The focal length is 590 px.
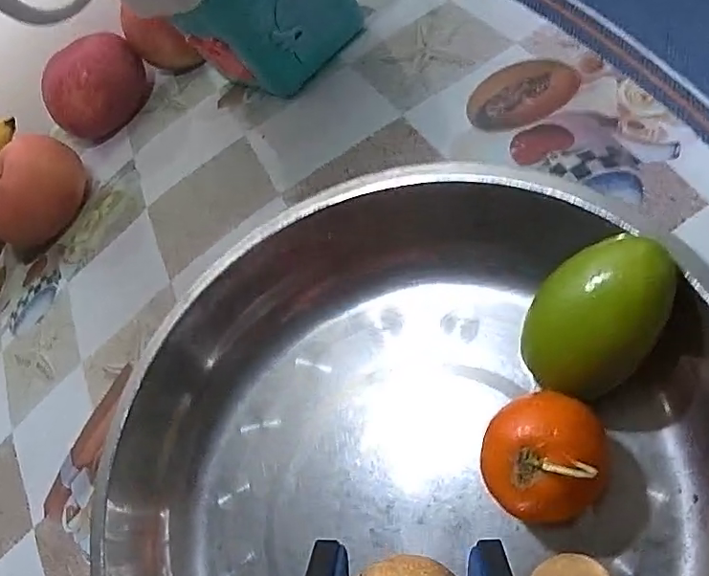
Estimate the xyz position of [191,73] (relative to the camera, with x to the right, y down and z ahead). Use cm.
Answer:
(-11.2, -15.1, 37.6)

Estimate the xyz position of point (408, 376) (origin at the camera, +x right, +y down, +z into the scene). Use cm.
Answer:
(1.9, 3.1, 20.5)

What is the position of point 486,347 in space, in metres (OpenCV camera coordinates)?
(0.045, 0.020, 0.197)

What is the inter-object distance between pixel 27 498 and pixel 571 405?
27.4 cm

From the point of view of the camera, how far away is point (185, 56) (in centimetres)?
36.1

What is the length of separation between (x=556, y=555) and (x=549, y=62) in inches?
8.26

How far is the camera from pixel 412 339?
0.21 meters

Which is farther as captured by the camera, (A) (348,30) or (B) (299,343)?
(A) (348,30)

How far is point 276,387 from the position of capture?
0.22 m

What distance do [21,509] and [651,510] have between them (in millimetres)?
299

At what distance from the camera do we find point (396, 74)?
11.13 inches

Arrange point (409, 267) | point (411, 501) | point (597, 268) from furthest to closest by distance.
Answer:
point (409, 267)
point (411, 501)
point (597, 268)

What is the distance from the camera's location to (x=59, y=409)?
0.28m

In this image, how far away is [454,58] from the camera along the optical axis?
0.27m

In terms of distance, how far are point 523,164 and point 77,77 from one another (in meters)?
0.29

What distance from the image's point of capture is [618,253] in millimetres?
146

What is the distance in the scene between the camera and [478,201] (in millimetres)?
193

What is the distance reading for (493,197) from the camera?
0.19 m

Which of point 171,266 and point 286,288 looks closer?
point 286,288

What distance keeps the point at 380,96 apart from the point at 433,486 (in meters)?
0.19

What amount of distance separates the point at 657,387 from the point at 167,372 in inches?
6.93

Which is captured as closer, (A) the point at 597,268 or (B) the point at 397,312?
(A) the point at 597,268

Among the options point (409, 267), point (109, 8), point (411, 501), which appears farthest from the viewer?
point (109, 8)
